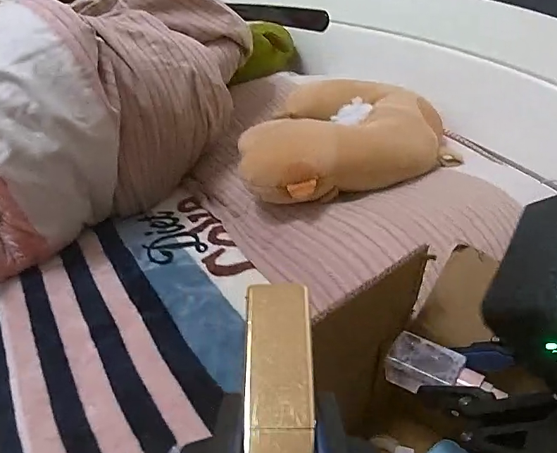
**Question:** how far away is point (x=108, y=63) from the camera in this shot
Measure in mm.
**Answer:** 488 millimetres.

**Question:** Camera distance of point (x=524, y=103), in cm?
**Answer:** 59.9 centimetres.

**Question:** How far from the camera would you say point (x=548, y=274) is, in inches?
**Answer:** 5.5 inches.

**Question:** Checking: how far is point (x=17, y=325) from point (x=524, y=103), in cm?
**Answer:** 79.2 centimetres.

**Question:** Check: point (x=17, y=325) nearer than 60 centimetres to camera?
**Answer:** Yep.

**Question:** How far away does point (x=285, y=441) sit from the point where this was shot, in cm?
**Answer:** 10.0 centimetres.

